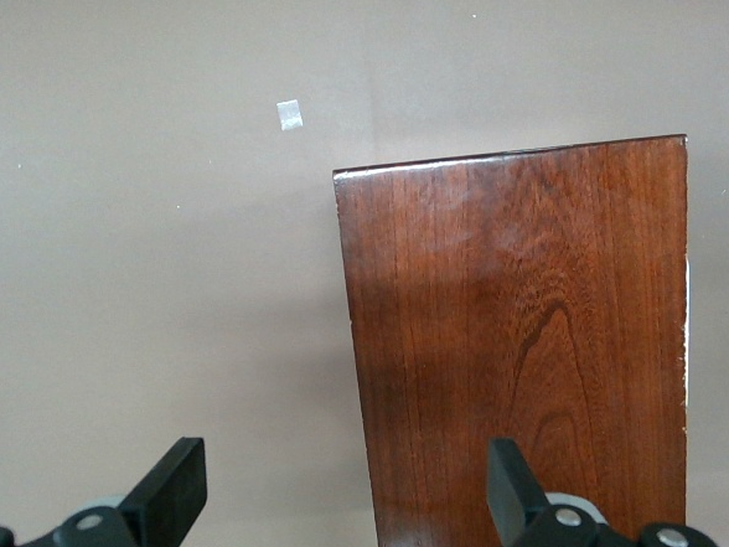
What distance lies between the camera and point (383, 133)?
0.543m

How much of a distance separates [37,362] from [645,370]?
0.661 m

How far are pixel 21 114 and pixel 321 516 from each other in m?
0.599

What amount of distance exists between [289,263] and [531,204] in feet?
1.013

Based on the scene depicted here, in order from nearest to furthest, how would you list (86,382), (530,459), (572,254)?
(572,254) < (530,459) < (86,382)

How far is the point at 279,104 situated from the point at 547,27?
1.013 ft

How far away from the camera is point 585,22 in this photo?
519mm

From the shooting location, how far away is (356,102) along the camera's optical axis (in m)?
0.538

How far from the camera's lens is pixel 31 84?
0.543 meters

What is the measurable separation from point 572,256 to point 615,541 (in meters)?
0.278

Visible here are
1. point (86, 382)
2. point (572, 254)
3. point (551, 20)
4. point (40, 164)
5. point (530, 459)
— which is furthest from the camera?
point (86, 382)

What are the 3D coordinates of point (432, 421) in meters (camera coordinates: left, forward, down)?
(-0.053, 0.375, 0.116)

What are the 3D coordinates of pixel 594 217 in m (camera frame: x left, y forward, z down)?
(-0.169, 0.347, -0.041)

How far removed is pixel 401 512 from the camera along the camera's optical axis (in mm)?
388

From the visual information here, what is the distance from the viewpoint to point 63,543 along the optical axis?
0.333 feet

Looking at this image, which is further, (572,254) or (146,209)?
(146,209)

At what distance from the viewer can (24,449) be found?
614mm

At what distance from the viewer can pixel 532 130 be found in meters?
0.538

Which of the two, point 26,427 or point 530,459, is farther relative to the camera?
point 26,427

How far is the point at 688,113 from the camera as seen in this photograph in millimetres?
531

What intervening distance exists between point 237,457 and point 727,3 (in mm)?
775

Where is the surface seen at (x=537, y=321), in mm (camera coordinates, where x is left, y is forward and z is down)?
(-131, 360, 37)

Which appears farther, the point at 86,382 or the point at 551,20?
the point at 86,382
